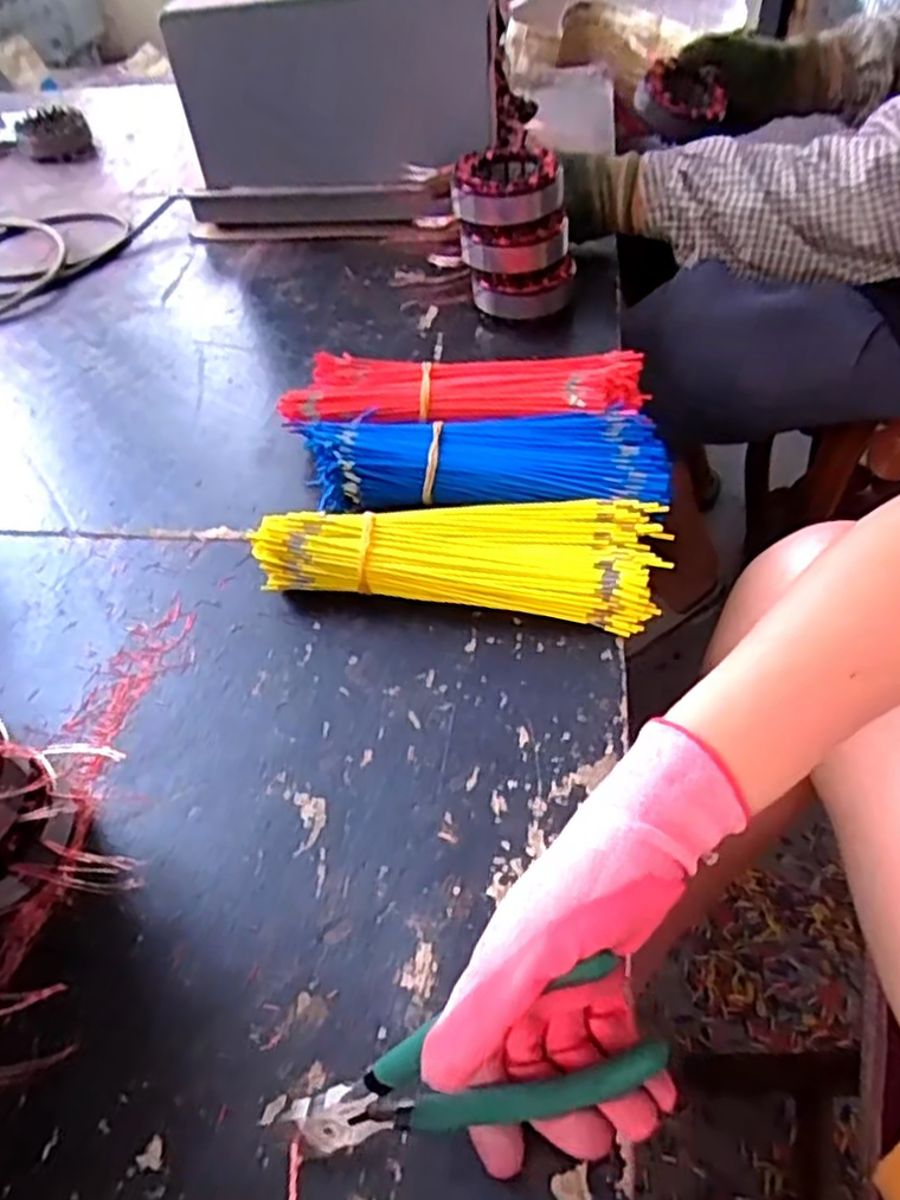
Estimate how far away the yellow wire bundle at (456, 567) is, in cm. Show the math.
Edge pixels: (265, 516), (664, 567)
Actual span ≈ 25.4 cm
Apparent span = sqrt((664 - 265)^2 + (567 - 516)^2) = 402 px
Focal length ≈ 820 px
Depth = focal length * actual span / apparent span = 820 * 25.4 / 402 = 51.8 cm
